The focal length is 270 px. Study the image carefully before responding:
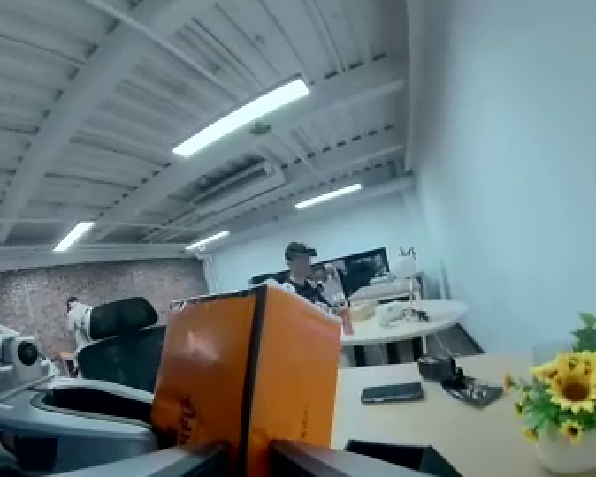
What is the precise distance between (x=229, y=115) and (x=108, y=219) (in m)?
3.110

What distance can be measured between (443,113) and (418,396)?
2420 mm

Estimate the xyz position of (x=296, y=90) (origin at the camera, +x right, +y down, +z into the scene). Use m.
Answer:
(0.010, -1.069, 1.915)

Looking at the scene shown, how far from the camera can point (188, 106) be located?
8.249 ft

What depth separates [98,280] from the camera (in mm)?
4059

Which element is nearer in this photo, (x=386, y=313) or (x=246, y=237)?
(x=386, y=313)

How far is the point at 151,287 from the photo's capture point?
4.893 meters

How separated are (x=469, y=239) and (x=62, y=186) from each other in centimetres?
458.4

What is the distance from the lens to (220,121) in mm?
2018

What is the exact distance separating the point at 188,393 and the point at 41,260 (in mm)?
5027

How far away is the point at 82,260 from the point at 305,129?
419.4 cm

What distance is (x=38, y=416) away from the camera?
0.075m

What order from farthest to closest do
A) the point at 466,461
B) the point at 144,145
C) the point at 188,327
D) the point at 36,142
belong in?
the point at 144,145 → the point at 36,142 → the point at 466,461 → the point at 188,327

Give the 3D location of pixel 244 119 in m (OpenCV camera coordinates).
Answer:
(-0.389, -0.951, 2.081)

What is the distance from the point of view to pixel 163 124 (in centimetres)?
260.5

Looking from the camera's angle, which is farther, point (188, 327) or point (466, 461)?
point (466, 461)

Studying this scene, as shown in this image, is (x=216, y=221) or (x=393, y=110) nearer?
(x=393, y=110)

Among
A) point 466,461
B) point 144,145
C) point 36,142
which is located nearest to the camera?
point 466,461

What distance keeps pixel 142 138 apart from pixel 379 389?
3.167m

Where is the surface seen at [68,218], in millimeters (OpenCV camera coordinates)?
(-3411, -514, 3234)

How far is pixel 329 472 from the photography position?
0.204 feet

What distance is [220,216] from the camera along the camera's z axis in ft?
16.921

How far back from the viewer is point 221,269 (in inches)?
209.76
